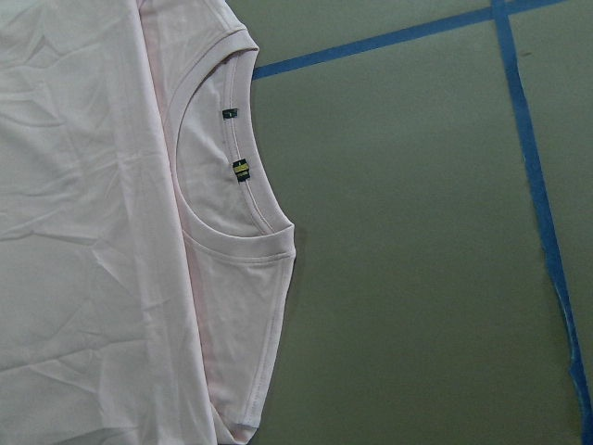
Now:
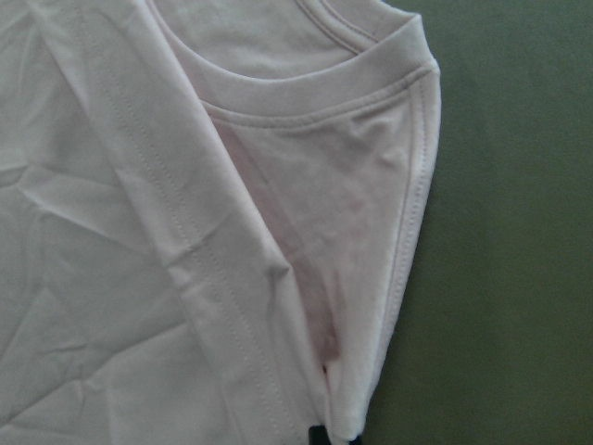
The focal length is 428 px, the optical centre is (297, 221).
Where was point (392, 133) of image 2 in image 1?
[265, 282]
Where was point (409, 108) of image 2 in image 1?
[275, 271]
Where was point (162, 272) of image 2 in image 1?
[141, 311]
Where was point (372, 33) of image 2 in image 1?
[271, 226]
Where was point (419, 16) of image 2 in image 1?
[293, 225]
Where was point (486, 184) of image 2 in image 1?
[303, 320]
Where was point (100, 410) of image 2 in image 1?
[97, 367]
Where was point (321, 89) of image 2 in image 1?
[239, 245]
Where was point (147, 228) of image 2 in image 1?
[140, 288]
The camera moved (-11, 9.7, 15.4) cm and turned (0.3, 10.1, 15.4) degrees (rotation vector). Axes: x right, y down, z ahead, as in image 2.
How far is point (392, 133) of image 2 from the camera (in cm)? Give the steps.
In image 1: (265, 282)
Lens distortion: small
With the camera's turn undone = (265, 282) rotated by (-0.3, -10.1, -15.4) degrees = (207, 303)
Parallax in x = 207 - 392 = -185 px
Pixels from centre = 207 - 297 = -90 px
Depth = (focal length × move right - pixels from centre × move ahead) / parallax = (428 × (-11) - (-90) × 15.4) / (-185) = (-4708 - (-1386)) / (-185) = -3322 / (-185) = 18.0 cm
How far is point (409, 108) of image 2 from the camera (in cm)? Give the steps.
In image 1: (275, 271)
Lens distortion: small
With the camera's turn undone = (275, 271) rotated by (-0.3, -10.1, -15.4) degrees = (214, 289)
Parallax in x = 214 - 409 = -195 px
Pixels from centre = 214 - 297 = -83 px
Depth = (focal length × move right - pixels from centre × move ahead) / parallax = (428 × (-11) - (-83) × 15.4) / (-195) = (-4708 - (-1278.2)) / (-195) = -3429.8 / (-195) = 17.6 cm
